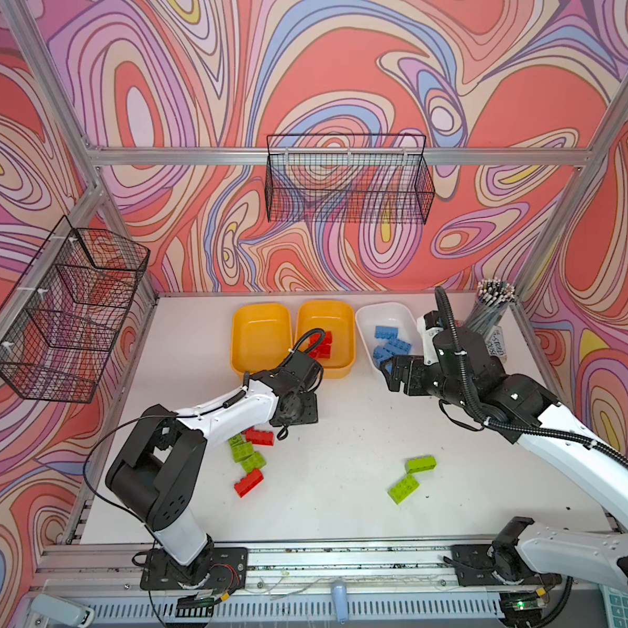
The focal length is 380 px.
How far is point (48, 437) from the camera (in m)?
0.802
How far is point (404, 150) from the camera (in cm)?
92.0
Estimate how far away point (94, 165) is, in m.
0.925
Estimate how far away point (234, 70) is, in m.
0.822
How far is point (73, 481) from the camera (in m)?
0.869
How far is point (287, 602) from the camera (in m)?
0.711
